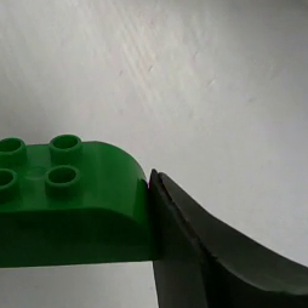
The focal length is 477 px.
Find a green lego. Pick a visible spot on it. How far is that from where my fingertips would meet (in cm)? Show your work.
Where the fingertips would meet: pixel (69, 181), depth ~ 14.9 cm
Green lego: pixel (62, 200), depth ~ 11.6 cm
Forward = object depth - fingertip depth = 11.6 - 14.9 = -3.3 cm
Right of the fingertips ~ 0.0 cm
Down from the fingertips ~ 0.1 cm
Straight-line distance = sqrt(forward**2 + right**2 + down**2) = sqrt((-3.3)**2 + 0.0**2 + 0.1**2) = 3.3 cm
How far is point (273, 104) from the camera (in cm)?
28.7
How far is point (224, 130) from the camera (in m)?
0.288
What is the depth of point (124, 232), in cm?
11.7
